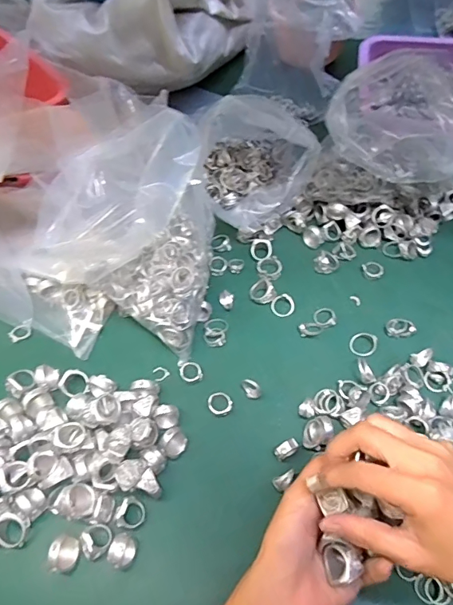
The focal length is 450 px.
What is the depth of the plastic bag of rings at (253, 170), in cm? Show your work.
Edge pixels: (254, 94), (254, 231)
True size: about 17.0 cm
Apparent size = 231 - 94 = 137 px
Distance from the camera = focal length * true size / apparent size = 450 * 17.0 / 137 = 55.8 cm
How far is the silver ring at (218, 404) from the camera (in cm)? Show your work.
Edge pixels: (207, 404), (233, 404)
True size: about 2.5 cm
Apparent size = 233 - 207 = 26 px
Distance from the camera = focal length * true size / apparent size = 450 * 2.5 / 26 = 43.3 cm
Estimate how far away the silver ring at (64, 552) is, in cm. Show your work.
Edge pixels: (64, 535), (64, 573)
True size: about 3.1 cm
Apparent size = 573 - 535 = 38 px
Distance from the camera = focal length * true size / apparent size = 450 * 3.1 / 38 = 36.7 cm
